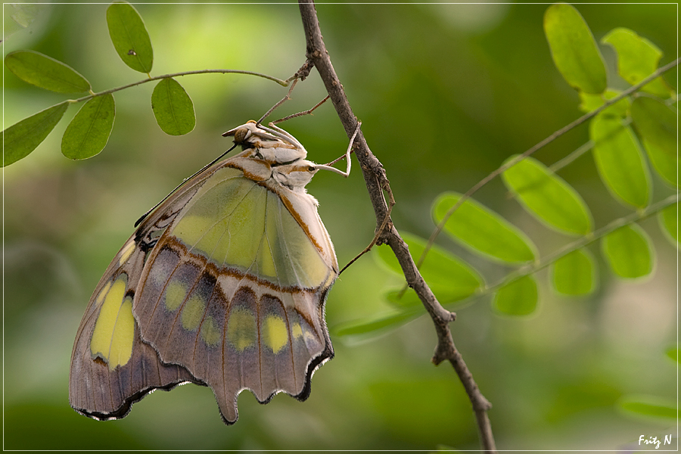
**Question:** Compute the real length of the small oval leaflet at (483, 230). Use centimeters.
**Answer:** 2.0 cm

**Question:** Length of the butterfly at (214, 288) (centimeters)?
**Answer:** 5.4 cm

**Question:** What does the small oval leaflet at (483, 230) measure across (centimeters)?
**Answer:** 0.8 cm

